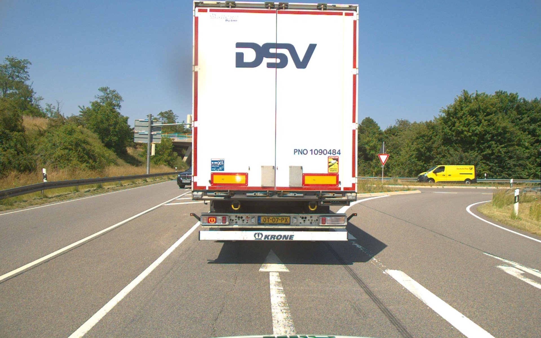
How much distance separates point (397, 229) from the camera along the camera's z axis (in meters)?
11.7

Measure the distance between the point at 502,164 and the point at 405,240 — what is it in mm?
46426

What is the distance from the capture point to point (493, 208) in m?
19.9

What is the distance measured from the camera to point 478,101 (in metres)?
51.3

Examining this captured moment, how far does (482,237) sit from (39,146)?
33.7m

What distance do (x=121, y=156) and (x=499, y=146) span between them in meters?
54.3

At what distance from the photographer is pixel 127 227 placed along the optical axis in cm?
1132

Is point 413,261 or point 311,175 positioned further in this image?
point 413,261

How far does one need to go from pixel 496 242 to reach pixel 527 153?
154 feet

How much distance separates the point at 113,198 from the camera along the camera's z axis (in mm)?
20875

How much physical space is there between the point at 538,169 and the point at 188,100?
53.5 metres

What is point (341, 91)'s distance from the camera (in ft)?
24.4

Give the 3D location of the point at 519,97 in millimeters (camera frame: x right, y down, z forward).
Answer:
(28569, -7663, 53076)

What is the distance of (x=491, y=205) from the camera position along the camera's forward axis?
2128 cm

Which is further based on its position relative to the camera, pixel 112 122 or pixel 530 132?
pixel 112 122

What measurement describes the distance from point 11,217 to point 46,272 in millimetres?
7967

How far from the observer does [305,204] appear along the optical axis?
8970mm

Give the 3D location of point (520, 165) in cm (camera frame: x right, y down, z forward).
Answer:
(2726, -6, 5055)

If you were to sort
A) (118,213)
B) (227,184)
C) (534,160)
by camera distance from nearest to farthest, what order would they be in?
1. (227,184)
2. (118,213)
3. (534,160)

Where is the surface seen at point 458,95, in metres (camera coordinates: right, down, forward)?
(21.42, -7.85, 53.13)

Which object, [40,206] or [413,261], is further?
[40,206]

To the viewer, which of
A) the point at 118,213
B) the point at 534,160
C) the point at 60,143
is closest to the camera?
the point at 118,213

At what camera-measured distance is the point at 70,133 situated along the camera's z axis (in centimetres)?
3539
